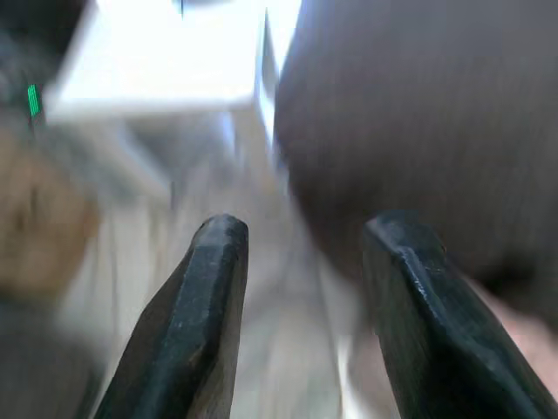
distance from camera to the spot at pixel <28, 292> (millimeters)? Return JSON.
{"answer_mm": 764}
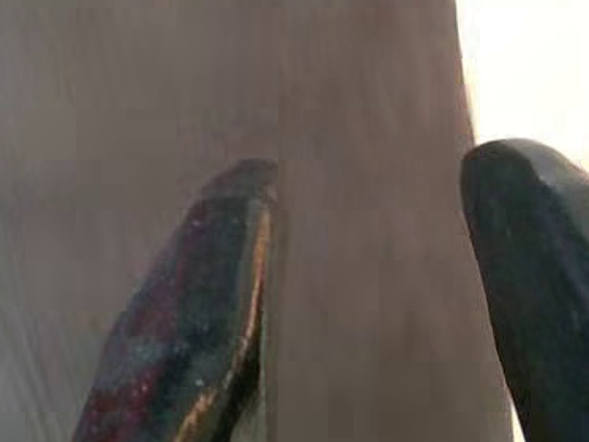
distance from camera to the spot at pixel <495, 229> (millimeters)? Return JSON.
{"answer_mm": 80}
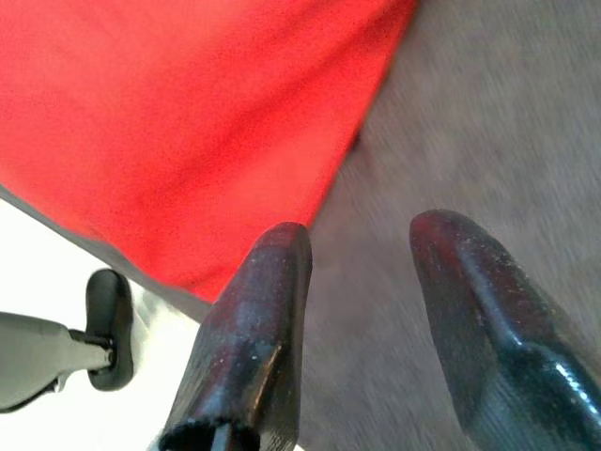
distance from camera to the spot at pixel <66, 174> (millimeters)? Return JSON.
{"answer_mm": 182}
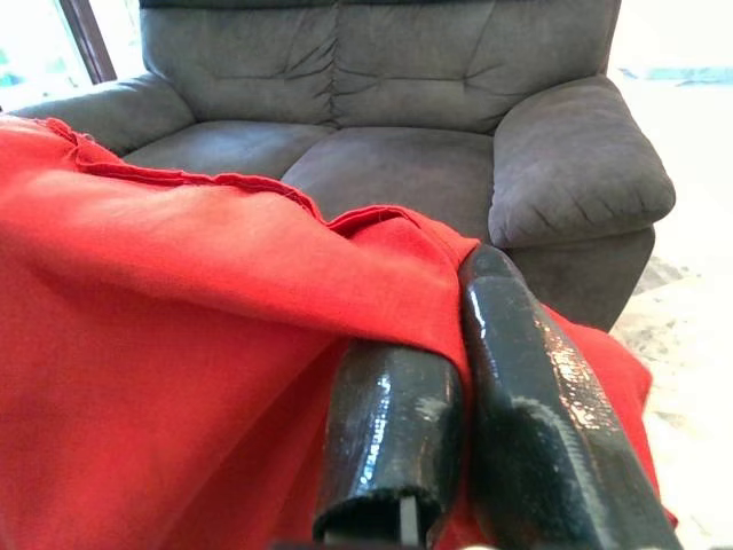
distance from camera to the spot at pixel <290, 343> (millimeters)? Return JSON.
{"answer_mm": 76}
